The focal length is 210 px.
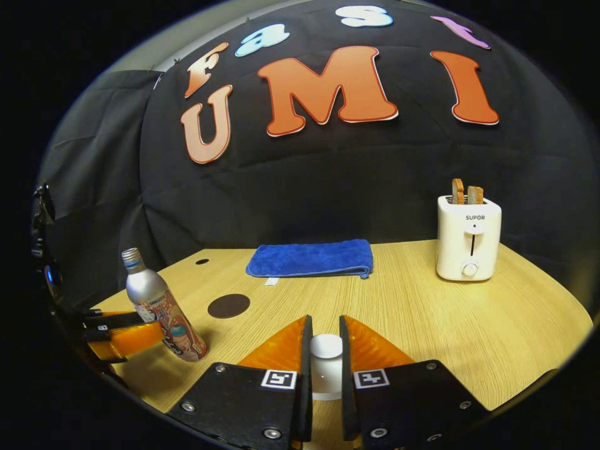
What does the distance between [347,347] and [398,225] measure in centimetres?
51.8

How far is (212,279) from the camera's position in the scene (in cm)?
51.1

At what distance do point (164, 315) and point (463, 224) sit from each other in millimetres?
468

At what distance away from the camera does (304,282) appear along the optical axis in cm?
43.0

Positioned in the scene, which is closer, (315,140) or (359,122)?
(359,122)

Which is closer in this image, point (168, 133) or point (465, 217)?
point (465, 217)

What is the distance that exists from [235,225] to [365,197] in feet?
1.602

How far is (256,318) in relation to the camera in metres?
0.313

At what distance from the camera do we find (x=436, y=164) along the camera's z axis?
41.7 cm

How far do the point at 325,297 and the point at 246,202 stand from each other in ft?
1.554

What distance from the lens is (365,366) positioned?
2.68 inches

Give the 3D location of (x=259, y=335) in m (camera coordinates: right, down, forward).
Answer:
(-0.068, 0.193, 0.263)

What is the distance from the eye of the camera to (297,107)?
1.631 feet

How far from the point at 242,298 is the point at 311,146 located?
1.575 ft

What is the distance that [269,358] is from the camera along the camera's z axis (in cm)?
8.1

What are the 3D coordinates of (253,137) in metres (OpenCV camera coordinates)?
(-0.159, -0.321, 0.583)

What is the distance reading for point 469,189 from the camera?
338 millimetres

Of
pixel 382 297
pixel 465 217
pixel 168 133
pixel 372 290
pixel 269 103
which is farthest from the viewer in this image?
pixel 168 133

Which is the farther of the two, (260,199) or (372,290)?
(260,199)

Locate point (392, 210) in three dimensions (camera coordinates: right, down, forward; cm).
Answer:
(25.9, -4.9, 52.0)

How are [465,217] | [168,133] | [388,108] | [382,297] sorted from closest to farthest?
[465,217] < [382,297] < [388,108] < [168,133]

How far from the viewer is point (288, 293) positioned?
391 millimetres

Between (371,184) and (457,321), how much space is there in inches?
17.11
